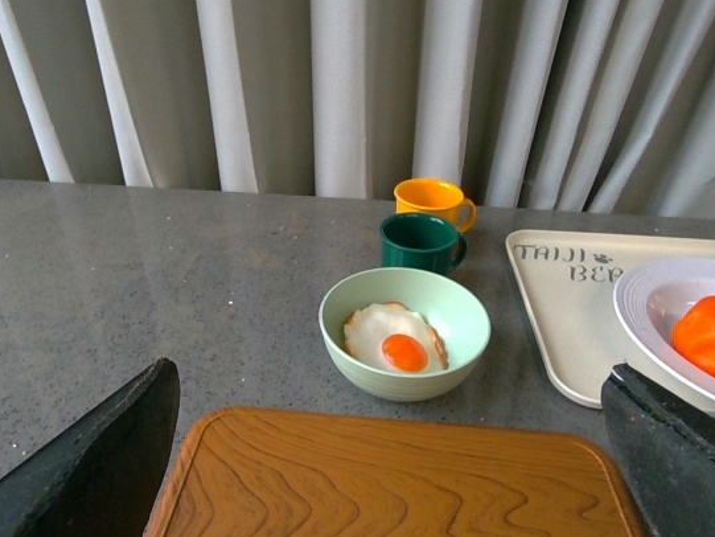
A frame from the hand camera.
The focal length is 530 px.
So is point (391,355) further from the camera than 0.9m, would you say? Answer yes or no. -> No
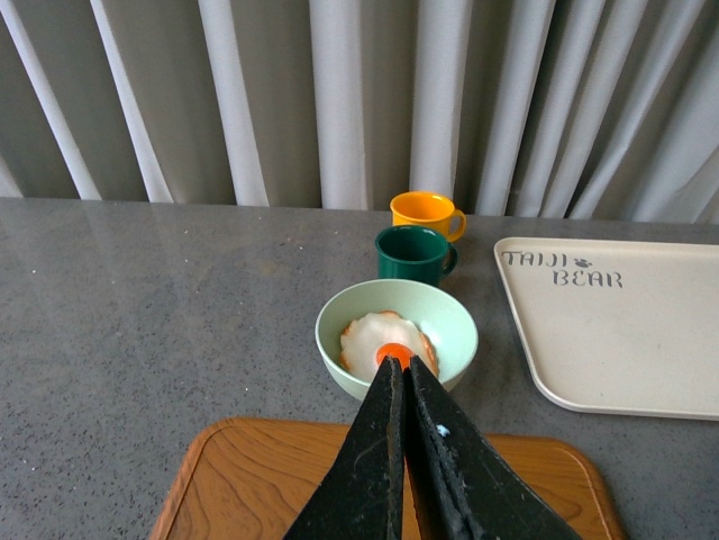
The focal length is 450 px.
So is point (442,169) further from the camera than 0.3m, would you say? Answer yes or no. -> Yes
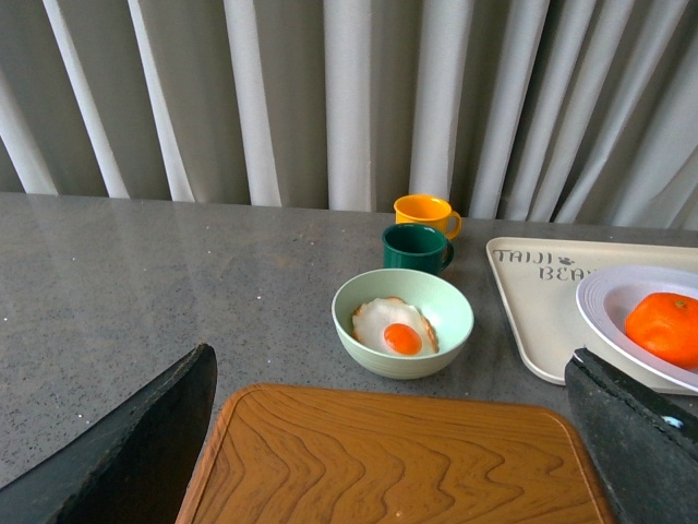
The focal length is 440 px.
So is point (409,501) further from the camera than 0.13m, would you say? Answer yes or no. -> Yes
